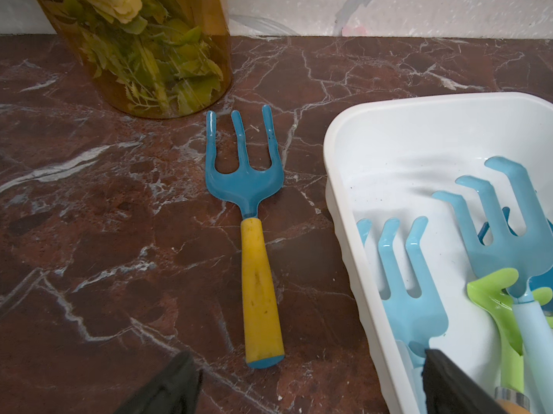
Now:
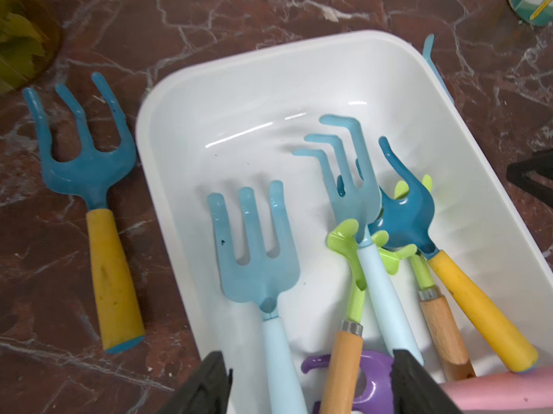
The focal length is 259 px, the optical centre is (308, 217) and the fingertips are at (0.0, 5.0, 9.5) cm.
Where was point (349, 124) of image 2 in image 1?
[510, 169]
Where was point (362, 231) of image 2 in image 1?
[523, 284]
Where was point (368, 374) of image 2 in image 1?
out of view
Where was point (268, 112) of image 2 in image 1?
[405, 156]
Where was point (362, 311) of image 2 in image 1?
[523, 381]
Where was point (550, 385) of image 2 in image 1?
out of view
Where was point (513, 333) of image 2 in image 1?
out of view
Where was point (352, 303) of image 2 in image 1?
[511, 369]
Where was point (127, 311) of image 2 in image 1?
[274, 323]
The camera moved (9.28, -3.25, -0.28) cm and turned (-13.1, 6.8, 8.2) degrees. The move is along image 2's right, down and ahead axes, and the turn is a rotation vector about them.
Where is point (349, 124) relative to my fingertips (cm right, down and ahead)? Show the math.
Match in image 1: (510, 169)
Lens distortion: small
Corrected for the turn = (510, 169) rotated by (13.1, -6.8, -8.2) degrees = (466, 84)
Shift in x = 466 - 349 = 117 px
Pixels from centre = 466 - 308 = 158 px
Depth = (focal length * move right - pixels from centre * move ahead) / shift = (259 * 9.28 - 158 * (-0.28)) / 117 = (2403.52 - (-44.24)) / 117 = 2447.76 / 117 = 20.9 cm
Right of the camera: about 3.3 cm
Down from the camera: about -7.0 cm
Offset = (right, down, depth) - fingertips = (3.3, -7.0, 20.9) - (0.0, 5.0, 9.5) = (3.3, -12.0, 11.4) cm
Between the fingers? no
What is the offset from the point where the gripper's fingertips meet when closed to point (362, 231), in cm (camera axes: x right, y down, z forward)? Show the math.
Match in image 1: (523, 284)
Lens distortion: small
Corrected for the turn = (523, 284) rotated by (13.1, -6.8, -8.2) degrees = (475, 195)
Shift in x = 475 - 362 = 113 px
Pixels from centre = 475 - 308 = 167 px
Depth = (focal length * move right - pixels from centre * move ahead) / shift = (259 * 9.28 - 167 * (-0.28)) / 113 = (2403.52 - (-46.76)) / 113 = 2450.28 / 113 = 21.7 cm
Right of the camera = (x - centre x) * depth / focal length = (362 - 308) * 21.7 / 259 = 4.5 cm
Down from the camera = (y - centre y) * depth / focal length = (231 - 217) * 21.7 / 259 = 1.2 cm
Offset = (right, down, depth) - fingertips = (4.5, 1.2, 21.7) - (0.0, 5.0, 9.5) = (4.5, -3.8, 12.2) cm
Between the fingers? no
